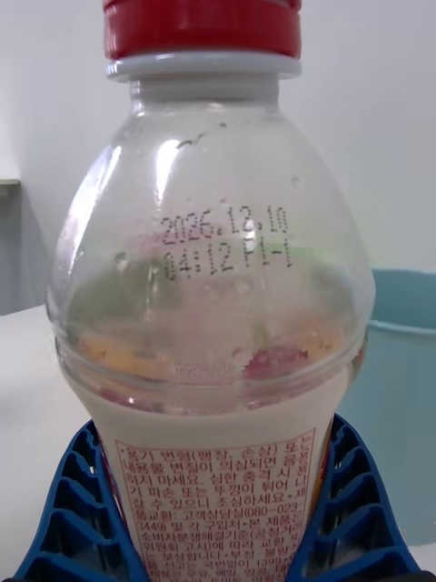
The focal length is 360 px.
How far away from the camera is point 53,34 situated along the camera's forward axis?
95.1cm

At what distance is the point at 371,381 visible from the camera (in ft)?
0.928

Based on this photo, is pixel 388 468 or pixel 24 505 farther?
pixel 24 505

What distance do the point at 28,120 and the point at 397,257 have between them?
4.198ft

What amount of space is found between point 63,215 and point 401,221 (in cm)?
107.9

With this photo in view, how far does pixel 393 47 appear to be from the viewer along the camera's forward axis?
41.8 centimetres

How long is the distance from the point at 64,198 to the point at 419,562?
1.211m

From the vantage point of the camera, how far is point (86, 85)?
90.0cm

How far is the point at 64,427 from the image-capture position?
0.488 metres

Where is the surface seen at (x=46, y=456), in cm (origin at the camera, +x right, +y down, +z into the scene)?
(-20.9, 20.2, 44.0)

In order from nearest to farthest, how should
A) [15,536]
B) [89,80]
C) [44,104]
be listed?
[15,536] < [89,80] < [44,104]

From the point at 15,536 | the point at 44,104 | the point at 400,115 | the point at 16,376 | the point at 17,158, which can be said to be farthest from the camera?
the point at 17,158

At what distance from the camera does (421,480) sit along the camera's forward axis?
29.6 centimetres

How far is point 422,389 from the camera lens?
266mm

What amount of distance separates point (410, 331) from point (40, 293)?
1.640 meters

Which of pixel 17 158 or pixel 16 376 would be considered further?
pixel 17 158

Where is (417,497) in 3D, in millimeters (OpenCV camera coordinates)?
(174, 175, 303)

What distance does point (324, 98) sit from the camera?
48.6 cm

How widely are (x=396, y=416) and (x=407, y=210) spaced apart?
0.282m

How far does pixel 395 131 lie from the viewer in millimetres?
439

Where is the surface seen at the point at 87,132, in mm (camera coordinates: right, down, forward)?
(-341, -435, 954)

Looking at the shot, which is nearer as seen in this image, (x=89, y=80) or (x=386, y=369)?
(x=386, y=369)

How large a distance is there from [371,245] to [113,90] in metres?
0.691
